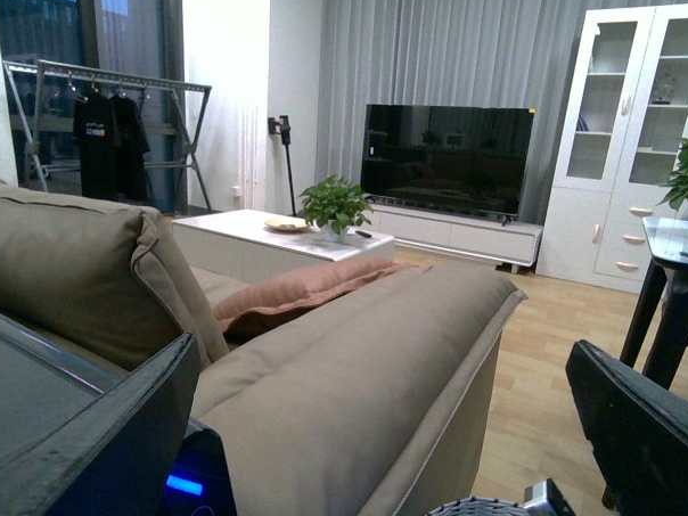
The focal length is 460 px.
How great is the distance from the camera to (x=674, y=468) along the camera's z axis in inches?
2.84

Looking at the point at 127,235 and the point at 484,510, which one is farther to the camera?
the point at 484,510

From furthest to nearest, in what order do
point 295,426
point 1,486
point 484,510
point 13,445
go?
point 484,510, point 295,426, point 13,445, point 1,486

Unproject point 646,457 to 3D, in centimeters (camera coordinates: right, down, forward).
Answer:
(5.2, 3.4, 7.8)

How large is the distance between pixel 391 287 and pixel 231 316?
395 mm

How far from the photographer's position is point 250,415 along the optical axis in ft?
1.475

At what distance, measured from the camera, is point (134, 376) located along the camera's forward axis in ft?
0.266

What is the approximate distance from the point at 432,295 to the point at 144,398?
838mm

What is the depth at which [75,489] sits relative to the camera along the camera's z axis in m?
0.059

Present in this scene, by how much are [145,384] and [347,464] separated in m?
0.415

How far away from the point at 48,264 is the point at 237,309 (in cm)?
53.3

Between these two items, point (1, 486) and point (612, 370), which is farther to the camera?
point (612, 370)

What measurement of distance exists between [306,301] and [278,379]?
42.7cm

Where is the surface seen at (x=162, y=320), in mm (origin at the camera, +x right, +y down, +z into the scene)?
(-246, 85, 608)

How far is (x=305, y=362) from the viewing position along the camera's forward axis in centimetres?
58.2

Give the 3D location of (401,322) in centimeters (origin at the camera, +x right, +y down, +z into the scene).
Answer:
(9.3, 10.6, 73.7)

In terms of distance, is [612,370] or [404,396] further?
[404,396]

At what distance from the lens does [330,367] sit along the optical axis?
572mm

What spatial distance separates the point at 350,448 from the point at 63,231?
0.469m

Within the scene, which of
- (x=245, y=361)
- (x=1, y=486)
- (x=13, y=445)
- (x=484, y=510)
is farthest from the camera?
(x=484, y=510)

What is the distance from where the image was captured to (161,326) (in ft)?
2.007

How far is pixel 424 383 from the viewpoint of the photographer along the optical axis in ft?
2.085

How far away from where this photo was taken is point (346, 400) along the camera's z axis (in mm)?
515
